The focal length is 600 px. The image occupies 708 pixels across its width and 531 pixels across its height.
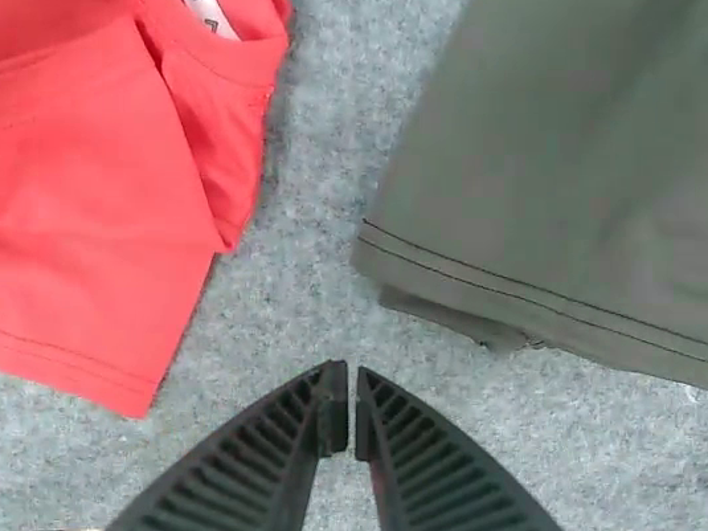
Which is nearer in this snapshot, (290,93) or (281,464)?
(281,464)

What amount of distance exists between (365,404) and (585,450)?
0.206 meters

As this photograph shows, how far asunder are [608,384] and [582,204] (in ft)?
0.314

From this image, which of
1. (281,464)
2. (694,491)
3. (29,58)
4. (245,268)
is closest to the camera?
(281,464)

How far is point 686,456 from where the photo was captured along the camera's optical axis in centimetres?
28.7

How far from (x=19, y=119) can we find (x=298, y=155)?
0.327 ft

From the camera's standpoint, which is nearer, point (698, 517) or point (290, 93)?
point (290, 93)

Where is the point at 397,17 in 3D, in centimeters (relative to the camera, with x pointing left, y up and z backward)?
(-1.7, 9.7, -23.7)

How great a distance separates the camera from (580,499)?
0.945 ft

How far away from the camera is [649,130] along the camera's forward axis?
0.749 ft

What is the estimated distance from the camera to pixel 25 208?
22.3cm

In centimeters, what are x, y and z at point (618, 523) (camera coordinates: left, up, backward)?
(-13.4, -13.1, -29.2)

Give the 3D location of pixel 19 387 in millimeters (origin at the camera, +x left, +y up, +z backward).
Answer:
(140, -51, -258)

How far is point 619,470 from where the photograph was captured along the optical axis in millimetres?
286

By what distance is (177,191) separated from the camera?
0.225m

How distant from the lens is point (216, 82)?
21.1cm

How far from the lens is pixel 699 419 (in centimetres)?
28.3

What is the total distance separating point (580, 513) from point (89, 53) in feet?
0.961

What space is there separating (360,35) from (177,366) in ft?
0.513

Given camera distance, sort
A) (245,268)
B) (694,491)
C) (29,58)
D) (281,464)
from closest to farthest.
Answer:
(281,464)
(29,58)
(245,268)
(694,491)

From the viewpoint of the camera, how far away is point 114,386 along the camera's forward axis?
255mm

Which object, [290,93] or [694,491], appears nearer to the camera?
[290,93]

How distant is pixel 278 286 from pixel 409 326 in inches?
2.36
